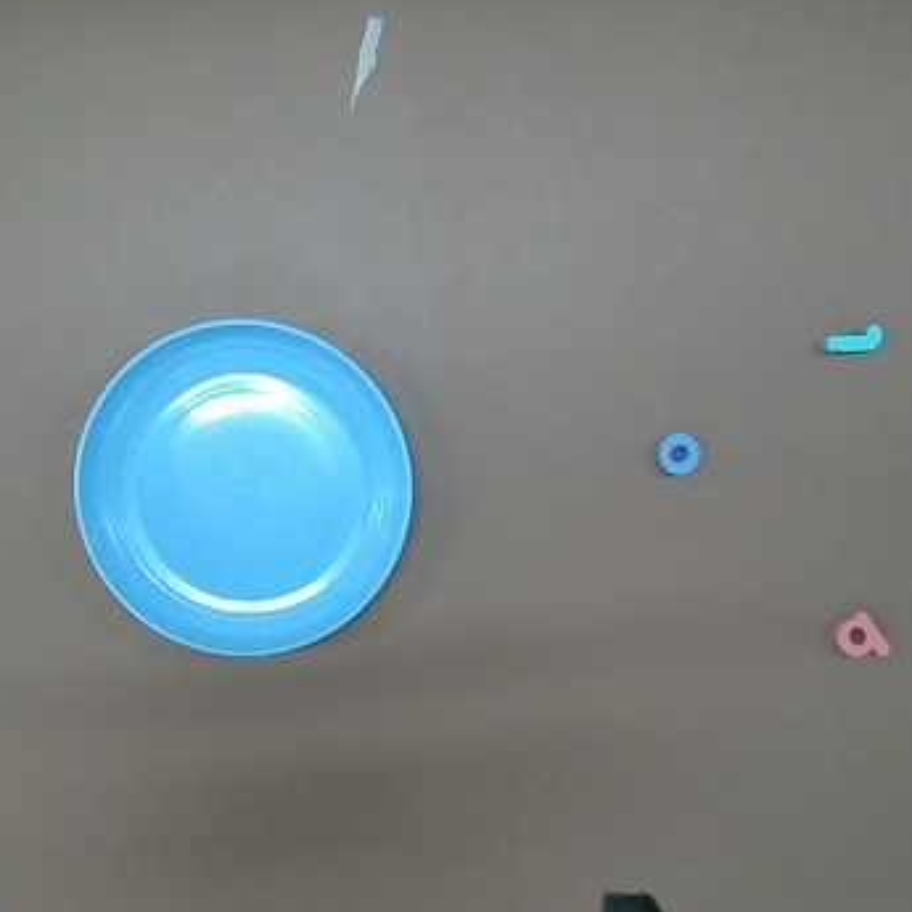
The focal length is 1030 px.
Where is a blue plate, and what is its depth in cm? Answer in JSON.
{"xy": [244, 466], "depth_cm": 61.7}
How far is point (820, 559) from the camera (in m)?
0.630
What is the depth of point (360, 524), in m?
0.618
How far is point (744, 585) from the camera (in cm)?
63.2
